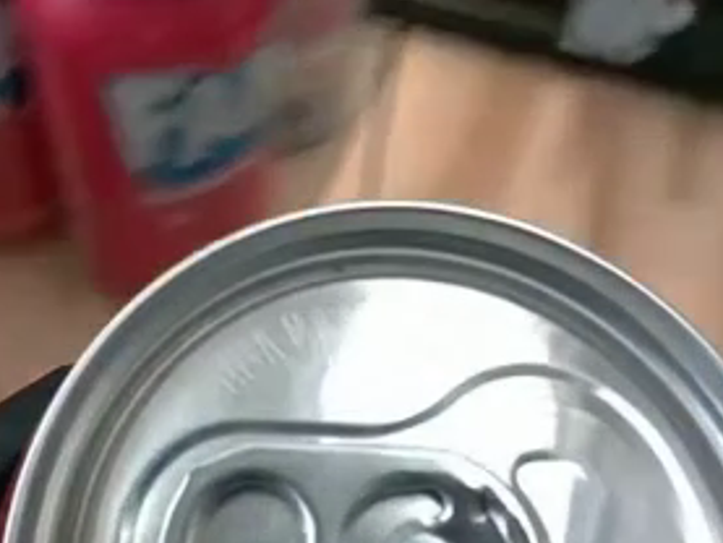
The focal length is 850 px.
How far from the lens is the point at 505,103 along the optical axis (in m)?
0.563

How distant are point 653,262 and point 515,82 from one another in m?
0.158

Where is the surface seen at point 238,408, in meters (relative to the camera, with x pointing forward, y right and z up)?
(0.067, -0.010, -0.011)

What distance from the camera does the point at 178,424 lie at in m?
0.067

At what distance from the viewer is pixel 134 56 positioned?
18.2cm

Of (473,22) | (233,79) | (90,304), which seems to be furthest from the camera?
(473,22)

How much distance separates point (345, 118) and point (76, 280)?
0.392 feet

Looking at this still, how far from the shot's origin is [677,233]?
51.0cm

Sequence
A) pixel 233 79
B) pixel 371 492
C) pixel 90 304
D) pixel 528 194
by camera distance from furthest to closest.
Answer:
pixel 528 194, pixel 90 304, pixel 233 79, pixel 371 492

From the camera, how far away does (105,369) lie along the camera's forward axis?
6.8 centimetres

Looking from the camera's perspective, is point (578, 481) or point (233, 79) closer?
point (578, 481)

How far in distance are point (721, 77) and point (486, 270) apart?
0.556m

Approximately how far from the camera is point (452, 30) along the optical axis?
599 mm

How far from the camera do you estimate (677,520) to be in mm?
66

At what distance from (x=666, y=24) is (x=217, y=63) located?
0.460m

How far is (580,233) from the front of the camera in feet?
1.647

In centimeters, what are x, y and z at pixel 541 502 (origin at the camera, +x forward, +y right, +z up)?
(6.4, 1.3, -1.7)

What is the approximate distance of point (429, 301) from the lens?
0.075 meters

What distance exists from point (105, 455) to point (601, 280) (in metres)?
0.044

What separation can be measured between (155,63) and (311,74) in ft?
0.360

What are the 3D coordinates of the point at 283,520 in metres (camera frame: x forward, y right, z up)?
(0.062, -0.006, -0.018)

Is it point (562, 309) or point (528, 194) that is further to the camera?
point (528, 194)

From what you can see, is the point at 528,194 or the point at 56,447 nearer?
the point at 56,447
